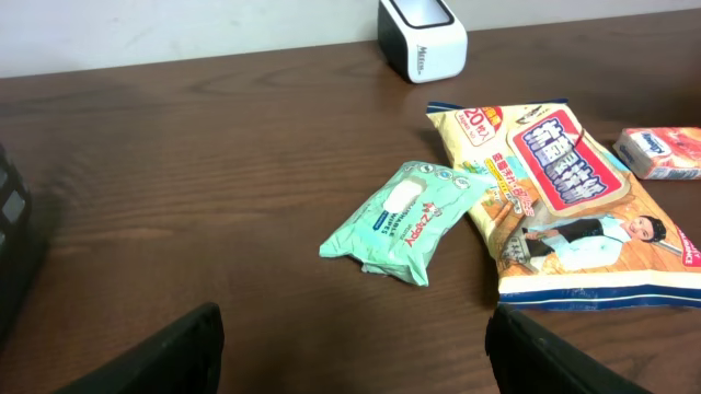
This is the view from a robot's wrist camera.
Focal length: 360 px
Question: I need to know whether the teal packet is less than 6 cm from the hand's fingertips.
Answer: No.

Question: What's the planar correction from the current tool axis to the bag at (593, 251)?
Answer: Right 14.2 cm / down 4.7 cm.

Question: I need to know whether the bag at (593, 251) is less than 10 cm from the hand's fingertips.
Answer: No.

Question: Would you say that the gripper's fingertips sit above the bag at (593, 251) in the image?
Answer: No.

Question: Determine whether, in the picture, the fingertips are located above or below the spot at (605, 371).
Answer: Above.

